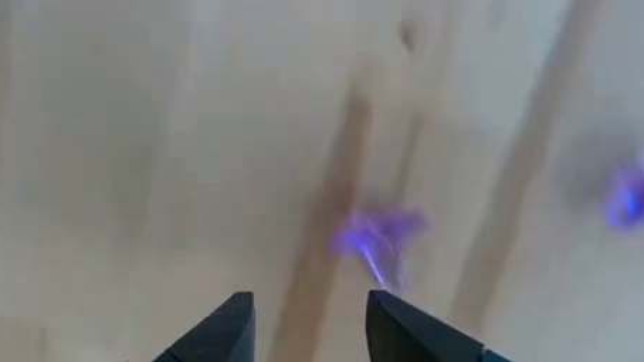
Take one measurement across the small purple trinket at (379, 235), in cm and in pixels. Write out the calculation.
True size ≈ 1.8 cm
Endpoints: (367, 266), (392, 203)
Apparent size = sqrt((392 - 367)^2 + (266 - 203)^2) = 68 px
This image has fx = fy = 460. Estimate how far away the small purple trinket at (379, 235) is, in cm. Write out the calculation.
Distance = focal length * true size / apparent size = 460 * 1.8 / 68 = 12.2 cm
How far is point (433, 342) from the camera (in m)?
0.078
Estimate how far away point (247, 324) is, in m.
0.087
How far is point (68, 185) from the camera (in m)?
0.129
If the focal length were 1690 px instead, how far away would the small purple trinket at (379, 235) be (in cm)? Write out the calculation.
Distance = focal length * true size / apparent size = 1690 * 1.8 / 68 = 44.7 cm
